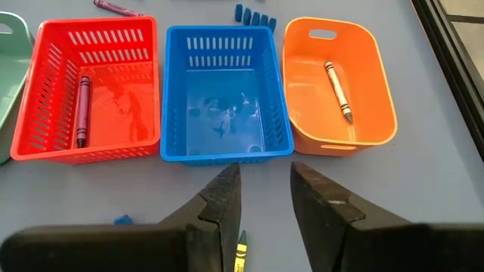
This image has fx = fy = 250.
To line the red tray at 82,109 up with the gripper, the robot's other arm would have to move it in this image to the right.
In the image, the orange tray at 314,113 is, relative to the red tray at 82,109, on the right.
